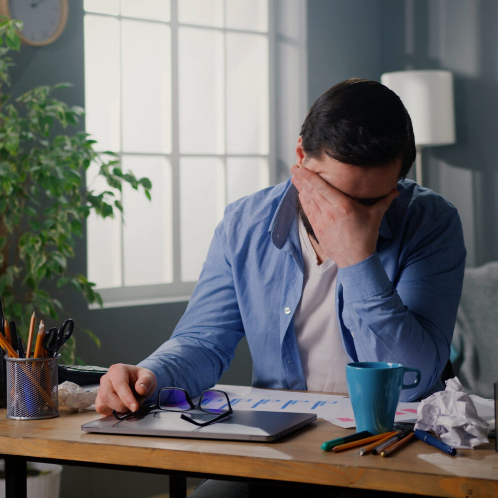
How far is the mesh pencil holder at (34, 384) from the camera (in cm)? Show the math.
Edges: (31, 358), (31, 419)
Real size across the view ≈ 10.7 cm
Apparent size = 419 - 358 = 61 px
Focal length ≈ 1370 px
Distance from the camera = focal length × real size / apparent size = 1370 × 10.7 / 61 = 240.3 cm
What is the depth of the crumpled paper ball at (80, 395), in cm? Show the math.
Edges: (58, 395), (96, 395)
Real size across the view ≈ 6.8 cm
Apparent size = 96 - 58 = 38 px
Distance from the camera = focal length × real size / apparent size = 1370 × 6.8 / 38 = 245.2 cm
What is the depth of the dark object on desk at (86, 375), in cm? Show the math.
Edges: (58, 370), (106, 372)
Real size across the view ≈ 9.3 cm
Apparent size = √((106 - 58)² + (372 - 370)²) = 48 px
Distance from the camera = focal length × real size / apparent size = 1370 × 9.3 / 48 = 265.4 cm
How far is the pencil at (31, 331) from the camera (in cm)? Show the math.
Edges: (34, 311), (27, 358)
Real size across the view ≈ 8.3 cm
Apparent size = √((34 - 27)² + (358 - 311)²) = 48 px
Distance from the camera = focal length × real size / apparent size = 1370 × 8.3 / 48 = 236.9 cm
